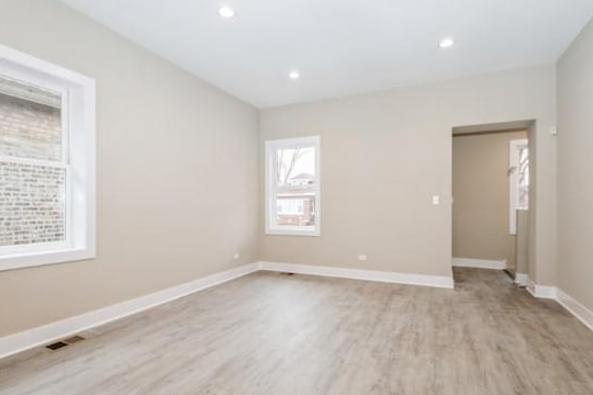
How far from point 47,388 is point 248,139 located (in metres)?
4.31

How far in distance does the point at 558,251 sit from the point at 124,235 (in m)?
5.06

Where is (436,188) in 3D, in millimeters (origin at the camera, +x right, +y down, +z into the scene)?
(2013, -128, 4596)

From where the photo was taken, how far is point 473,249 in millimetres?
6013

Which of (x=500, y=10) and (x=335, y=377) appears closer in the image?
(x=335, y=377)

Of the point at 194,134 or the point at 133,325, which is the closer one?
the point at 133,325

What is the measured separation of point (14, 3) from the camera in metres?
2.42

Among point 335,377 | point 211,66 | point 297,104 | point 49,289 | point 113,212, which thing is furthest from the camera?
point 297,104

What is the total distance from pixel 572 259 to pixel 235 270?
14.1 ft

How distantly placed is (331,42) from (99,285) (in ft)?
11.5

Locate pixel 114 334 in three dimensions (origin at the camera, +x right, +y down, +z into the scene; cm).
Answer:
(-164, 123, 272)

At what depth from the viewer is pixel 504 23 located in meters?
3.18

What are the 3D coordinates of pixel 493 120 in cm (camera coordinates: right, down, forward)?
(264, -104, 434)

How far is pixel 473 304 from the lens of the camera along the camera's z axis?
372cm

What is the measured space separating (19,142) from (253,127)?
3531 millimetres

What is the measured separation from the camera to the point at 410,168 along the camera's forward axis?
4.75 m

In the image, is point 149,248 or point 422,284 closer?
point 149,248

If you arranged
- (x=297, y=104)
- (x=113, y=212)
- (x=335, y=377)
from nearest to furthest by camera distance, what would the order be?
1. (x=335, y=377)
2. (x=113, y=212)
3. (x=297, y=104)

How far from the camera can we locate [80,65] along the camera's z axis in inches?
113

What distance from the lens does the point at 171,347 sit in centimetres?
249

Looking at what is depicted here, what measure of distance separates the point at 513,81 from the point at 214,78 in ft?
13.1

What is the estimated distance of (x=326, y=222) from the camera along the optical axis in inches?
207

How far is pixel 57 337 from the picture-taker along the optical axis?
2.59m
